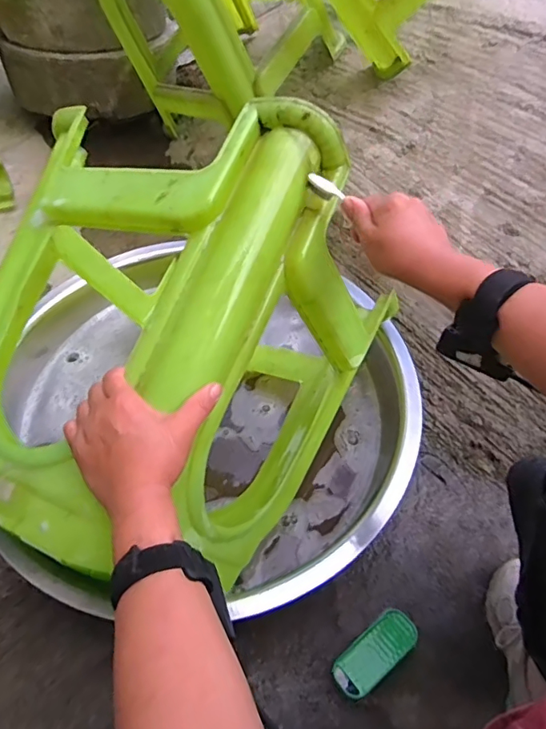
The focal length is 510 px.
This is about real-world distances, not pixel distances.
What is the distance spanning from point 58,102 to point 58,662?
1.314 m

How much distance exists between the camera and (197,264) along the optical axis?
484 mm

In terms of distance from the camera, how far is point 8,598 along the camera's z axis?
27.91 inches

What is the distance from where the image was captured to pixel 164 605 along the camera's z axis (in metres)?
0.325

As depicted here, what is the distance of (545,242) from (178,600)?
0.931m

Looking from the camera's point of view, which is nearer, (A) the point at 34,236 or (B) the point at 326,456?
(A) the point at 34,236

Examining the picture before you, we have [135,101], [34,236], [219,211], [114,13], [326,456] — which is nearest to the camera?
[219,211]

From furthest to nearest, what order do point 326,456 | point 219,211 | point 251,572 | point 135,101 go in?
point 135,101
point 326,456
point 251,572
point 219,211

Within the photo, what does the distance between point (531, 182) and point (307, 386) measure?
0.634 m

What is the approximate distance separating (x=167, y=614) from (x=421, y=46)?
4.451 feet

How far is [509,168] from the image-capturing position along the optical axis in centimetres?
102.6

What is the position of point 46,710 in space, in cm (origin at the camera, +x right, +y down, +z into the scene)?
(-28.2, 43.2, 64.1)

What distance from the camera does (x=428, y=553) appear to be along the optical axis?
759 mm

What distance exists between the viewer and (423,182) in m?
1.070

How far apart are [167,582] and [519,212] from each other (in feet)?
3.121

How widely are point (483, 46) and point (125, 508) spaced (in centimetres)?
128.6

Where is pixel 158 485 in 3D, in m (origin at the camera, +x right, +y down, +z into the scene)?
(-0.090, 0.095, 0.403)

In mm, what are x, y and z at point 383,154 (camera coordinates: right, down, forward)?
(240, -459, 1122)

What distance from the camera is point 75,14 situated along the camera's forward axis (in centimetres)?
121.4

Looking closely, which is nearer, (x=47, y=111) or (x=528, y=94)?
(x=528, y=94)

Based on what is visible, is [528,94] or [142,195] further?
[528,94]

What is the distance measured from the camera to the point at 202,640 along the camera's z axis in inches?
12.33

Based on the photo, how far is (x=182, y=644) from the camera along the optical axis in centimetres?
30.6
